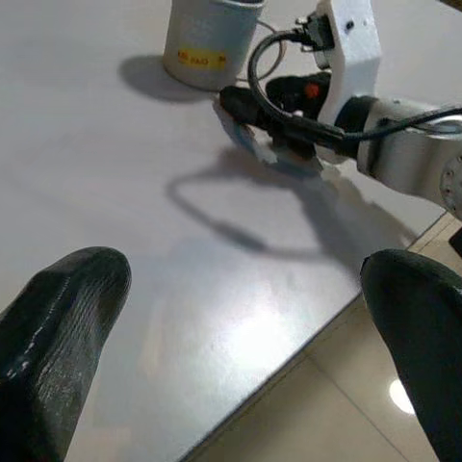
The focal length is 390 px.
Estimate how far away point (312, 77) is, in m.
0.282
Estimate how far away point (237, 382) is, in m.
0.191
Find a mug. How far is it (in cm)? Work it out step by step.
Pixel: (209, 38)
Edge pixels: (165, 46), (249, 46)
Apparent span = 249 - 165 = 84 px
True span ~ 7.3 cm
Distance from the camera = focal length * true span / apparent span = 390 * 7.3 / 84 = 33.9 cm
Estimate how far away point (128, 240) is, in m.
0.225
